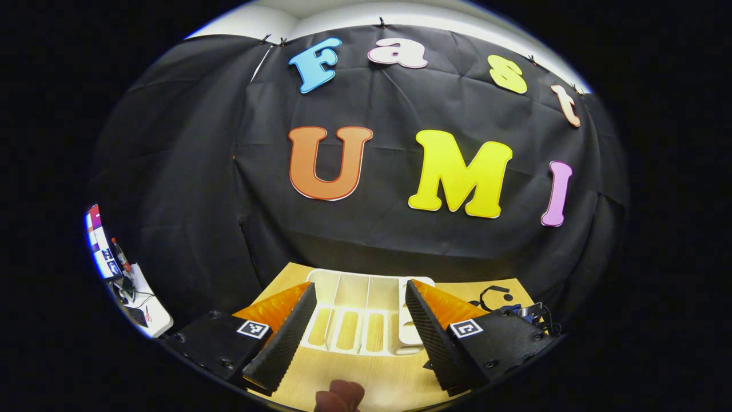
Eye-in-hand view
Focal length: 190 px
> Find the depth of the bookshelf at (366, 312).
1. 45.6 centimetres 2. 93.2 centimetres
1. 45.6 centimetres
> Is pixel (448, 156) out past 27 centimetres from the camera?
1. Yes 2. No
1. Yes
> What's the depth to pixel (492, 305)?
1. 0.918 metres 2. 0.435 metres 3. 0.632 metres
2. 0.435 metres
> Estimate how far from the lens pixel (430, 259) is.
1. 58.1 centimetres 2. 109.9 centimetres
1. 58.1 centimetres
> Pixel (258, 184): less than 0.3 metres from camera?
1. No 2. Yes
1. No
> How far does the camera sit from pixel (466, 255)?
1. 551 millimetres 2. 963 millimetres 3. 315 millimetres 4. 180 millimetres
1. 551 millimetres
